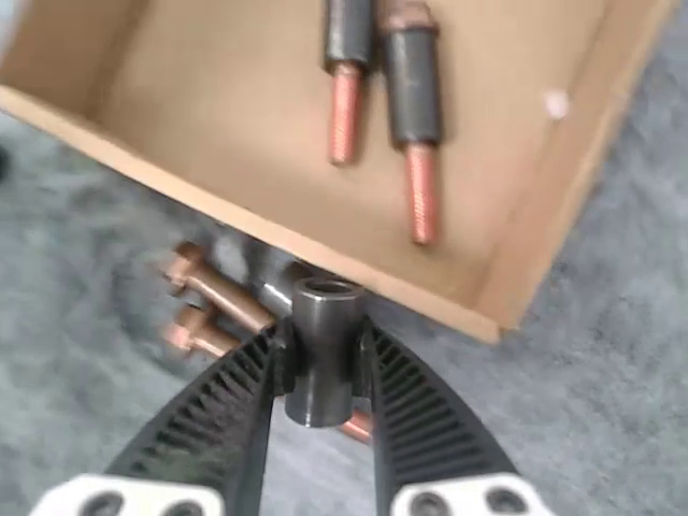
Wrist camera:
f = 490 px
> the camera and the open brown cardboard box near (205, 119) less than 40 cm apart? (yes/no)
yes
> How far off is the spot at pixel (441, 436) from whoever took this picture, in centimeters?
~8.9 cm
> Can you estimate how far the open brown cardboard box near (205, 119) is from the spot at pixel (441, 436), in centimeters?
~14.3 cm
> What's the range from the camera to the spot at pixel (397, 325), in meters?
~0.175 m
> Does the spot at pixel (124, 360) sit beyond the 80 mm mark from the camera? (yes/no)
yes
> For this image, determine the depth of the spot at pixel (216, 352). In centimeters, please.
~16.8 cm
